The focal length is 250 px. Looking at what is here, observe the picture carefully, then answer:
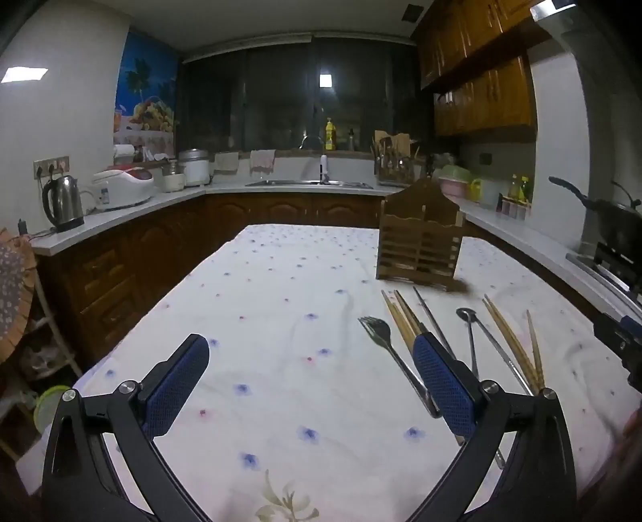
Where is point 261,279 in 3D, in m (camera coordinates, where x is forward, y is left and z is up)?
(0.411, 0.079, -0.027)

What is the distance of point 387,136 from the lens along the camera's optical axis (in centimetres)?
156.3

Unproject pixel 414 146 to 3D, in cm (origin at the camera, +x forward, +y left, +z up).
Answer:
(178.9, -89.3, 99.2)

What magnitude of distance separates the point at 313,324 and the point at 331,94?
2119 millimetres

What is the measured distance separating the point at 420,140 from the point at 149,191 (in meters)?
2.040

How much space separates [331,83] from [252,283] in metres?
2.088

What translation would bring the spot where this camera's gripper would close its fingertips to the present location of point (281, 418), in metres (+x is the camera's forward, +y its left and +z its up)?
(0.046, 0.023, -0.093)

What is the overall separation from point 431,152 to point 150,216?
6.926ft

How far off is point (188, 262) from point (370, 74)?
2.082 meters

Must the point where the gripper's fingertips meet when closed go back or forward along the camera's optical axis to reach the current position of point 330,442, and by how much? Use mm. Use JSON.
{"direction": "forward", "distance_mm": 25}

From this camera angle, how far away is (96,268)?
666mm

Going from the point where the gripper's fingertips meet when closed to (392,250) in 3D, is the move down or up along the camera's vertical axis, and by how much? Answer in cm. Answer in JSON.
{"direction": "up", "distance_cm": 5.7}

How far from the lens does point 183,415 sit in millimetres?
165

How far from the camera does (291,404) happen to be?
0.191 meters

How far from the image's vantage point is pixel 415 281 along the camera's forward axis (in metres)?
0.405

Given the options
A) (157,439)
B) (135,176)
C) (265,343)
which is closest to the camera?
(157,439)

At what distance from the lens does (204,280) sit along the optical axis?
1.311 feet

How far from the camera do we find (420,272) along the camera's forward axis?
0.394 metres

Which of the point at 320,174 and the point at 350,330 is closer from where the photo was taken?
the point at 350,330

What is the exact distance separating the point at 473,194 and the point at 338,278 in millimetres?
1163

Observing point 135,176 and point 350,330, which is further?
point 135,176

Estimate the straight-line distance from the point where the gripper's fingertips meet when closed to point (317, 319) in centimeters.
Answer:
18.7

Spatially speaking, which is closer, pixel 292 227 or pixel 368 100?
pixel 292 227

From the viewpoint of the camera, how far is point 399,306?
1.116ft

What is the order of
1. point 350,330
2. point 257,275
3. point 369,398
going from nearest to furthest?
point 369,398, point 350,330, point 257,275

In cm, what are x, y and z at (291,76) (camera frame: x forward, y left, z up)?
(172.9, 15.0, 165.4)

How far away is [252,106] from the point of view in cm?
186.1
